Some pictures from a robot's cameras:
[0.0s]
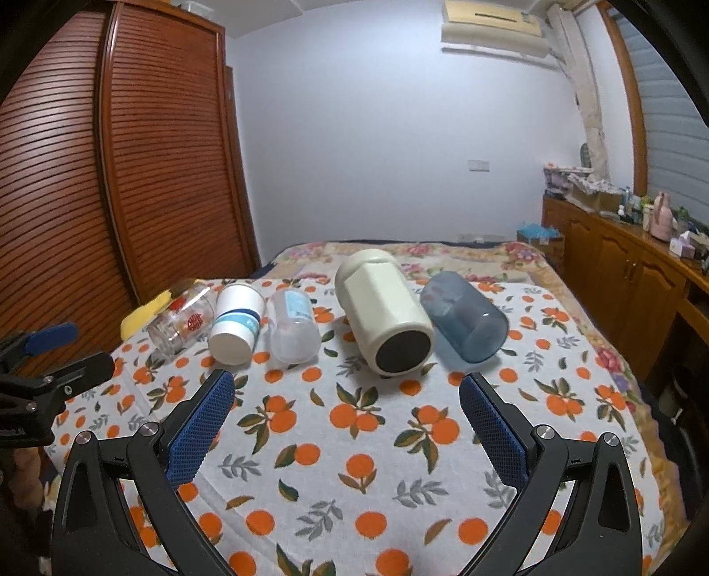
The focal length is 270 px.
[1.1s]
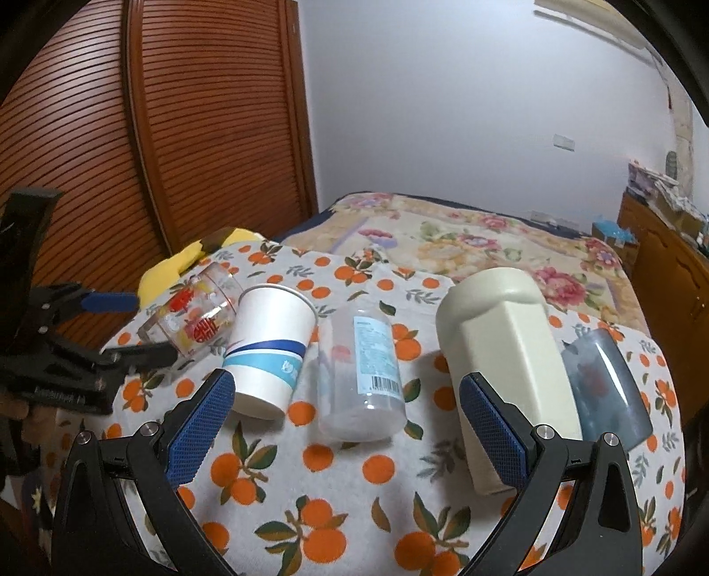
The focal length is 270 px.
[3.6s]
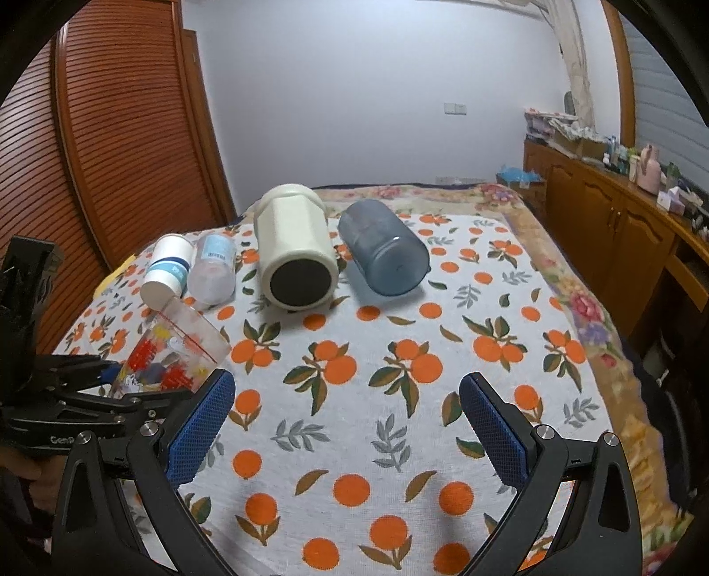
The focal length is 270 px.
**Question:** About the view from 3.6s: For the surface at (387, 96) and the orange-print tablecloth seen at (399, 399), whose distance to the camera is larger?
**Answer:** the surface at (387, 96)

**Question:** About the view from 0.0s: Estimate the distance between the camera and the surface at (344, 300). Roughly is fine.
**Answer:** It's 0.3m away.

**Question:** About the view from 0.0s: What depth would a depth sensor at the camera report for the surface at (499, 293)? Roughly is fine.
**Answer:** Estimated at 0.4m.

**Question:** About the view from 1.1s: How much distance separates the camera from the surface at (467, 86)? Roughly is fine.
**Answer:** 1.3m or so.

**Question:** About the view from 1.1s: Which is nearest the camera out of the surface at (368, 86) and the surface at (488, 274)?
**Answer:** The surface at (488, 274) sits closer.

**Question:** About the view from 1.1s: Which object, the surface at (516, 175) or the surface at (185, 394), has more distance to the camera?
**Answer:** The surface at (516, 175) lies farther out.

